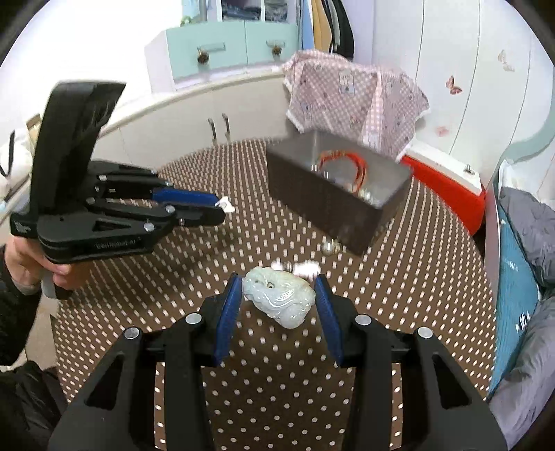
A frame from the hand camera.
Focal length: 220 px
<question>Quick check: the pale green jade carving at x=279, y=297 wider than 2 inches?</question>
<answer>Nope.</answer>
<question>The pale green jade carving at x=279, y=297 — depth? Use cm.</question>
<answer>I'd say 11.3 centimeters.</answer>
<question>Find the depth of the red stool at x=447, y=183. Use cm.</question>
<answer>It's about 94.0 centimeters away.</answer>
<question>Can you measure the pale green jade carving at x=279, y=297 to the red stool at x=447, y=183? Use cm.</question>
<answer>About 132.6 centimeters, straight-line.</answer>
